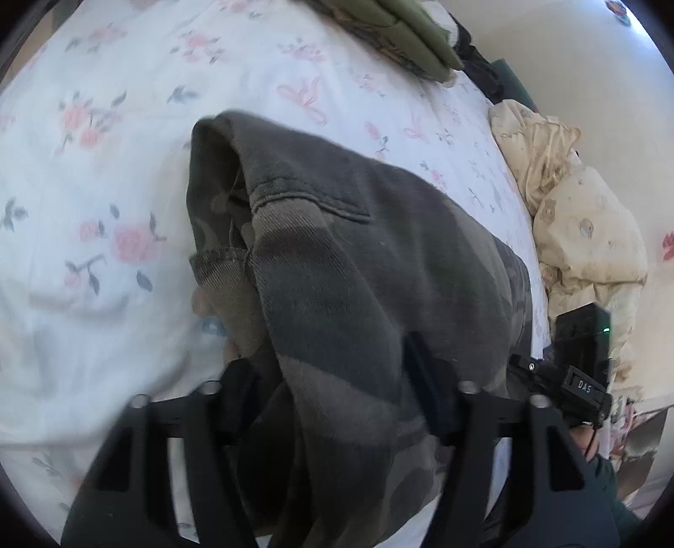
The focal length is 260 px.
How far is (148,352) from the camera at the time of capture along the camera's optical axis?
8.4 cm

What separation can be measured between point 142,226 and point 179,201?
0.022 metres

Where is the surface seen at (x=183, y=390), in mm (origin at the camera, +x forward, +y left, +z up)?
(90, 69, -53)

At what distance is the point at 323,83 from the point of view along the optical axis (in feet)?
0.632

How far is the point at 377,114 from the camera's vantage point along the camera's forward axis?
232 millimetres

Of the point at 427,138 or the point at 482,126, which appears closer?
the point at 427,138

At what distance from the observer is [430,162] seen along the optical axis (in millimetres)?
275

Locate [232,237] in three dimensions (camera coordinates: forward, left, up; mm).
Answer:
(108, 47, 15)

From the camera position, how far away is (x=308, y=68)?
0.184 metres

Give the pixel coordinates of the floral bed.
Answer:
[106, 169]

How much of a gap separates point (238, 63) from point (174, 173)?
11.0cm

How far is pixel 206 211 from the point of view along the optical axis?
110 millimetres

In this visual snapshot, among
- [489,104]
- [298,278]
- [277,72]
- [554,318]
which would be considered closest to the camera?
[298,278]

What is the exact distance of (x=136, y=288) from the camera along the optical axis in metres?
0.086

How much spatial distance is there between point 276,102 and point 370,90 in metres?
0.140

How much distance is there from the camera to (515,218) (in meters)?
0.465

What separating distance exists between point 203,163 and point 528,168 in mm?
792

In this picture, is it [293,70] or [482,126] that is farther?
[482,126]
